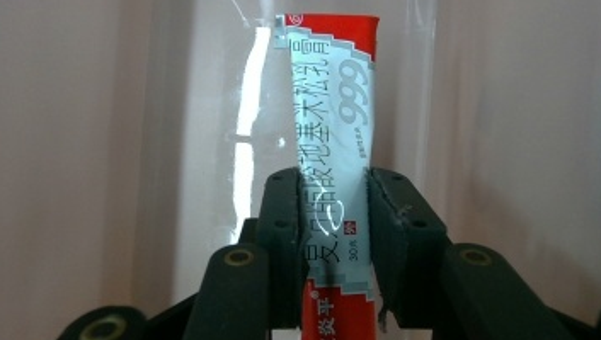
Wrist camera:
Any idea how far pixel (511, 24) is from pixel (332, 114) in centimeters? 13.1 cm
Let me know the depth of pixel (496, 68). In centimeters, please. 17.5 cm
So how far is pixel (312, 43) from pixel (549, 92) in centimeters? 13.6 cm
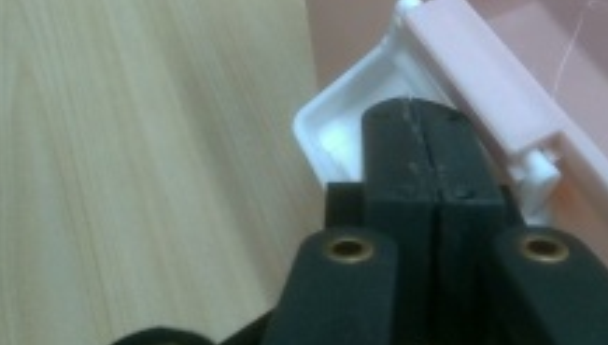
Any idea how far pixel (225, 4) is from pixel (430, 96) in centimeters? 21.1 cm
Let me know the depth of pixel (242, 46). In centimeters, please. 26.8 cm
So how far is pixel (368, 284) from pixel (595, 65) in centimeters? 23.1 cm
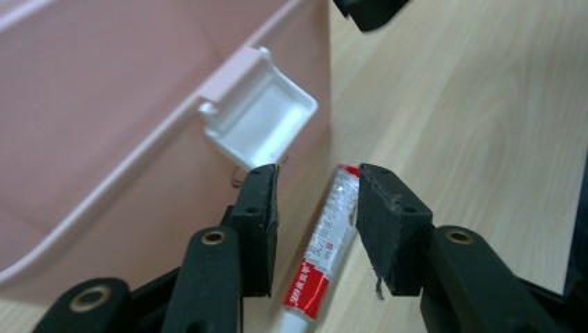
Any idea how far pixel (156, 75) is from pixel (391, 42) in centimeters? 24.0 cm
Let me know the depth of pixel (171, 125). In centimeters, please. 10.7 cm
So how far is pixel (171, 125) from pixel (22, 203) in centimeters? 17.4 cm
